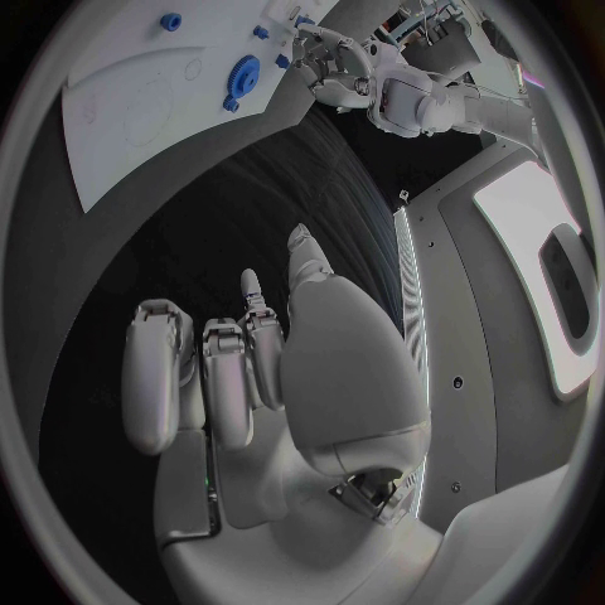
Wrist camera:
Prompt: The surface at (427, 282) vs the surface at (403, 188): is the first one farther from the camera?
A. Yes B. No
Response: B. No

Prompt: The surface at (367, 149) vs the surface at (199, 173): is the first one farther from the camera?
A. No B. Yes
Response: B. Yes

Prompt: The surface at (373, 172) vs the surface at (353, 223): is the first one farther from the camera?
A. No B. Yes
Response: B. Yes

